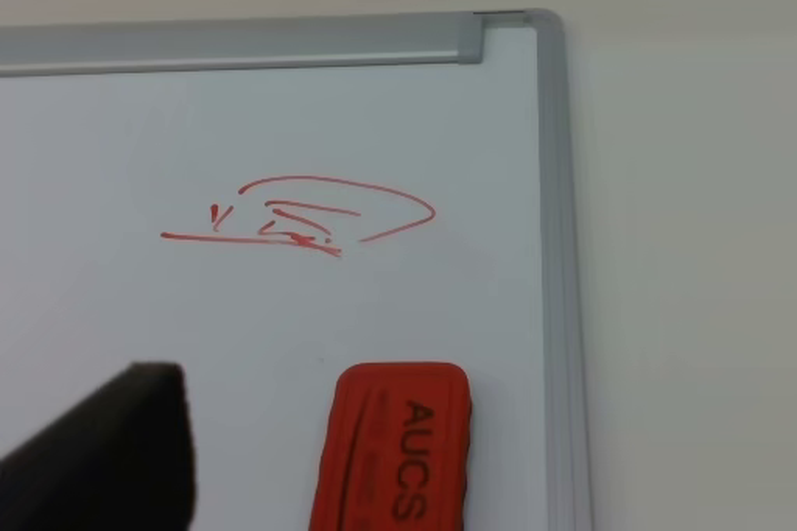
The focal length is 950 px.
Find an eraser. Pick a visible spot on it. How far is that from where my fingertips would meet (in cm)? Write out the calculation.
Where the fingertips would meet: pixel (521, 395), depth ≈ 12.0 cm
Eraser: pixel (391, 455), depth ≈ 38.3 cm
Ahead = object depth - fingertip depth = 38.3 - 12.0 = 26.3 cm
Right of the fingertips ≈ -4.7 cm
Down from the fingertips ≈ 8.9 cm
Distance = √(ahead² + right² + down²) = √(26.3² + (-4.7)² + 8.9²) = 28.2 cm
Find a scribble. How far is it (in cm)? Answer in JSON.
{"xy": [298, 220], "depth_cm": 48.2}
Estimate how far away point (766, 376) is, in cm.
41.6
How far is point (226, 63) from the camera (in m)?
0.56
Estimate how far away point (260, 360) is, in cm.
42.9
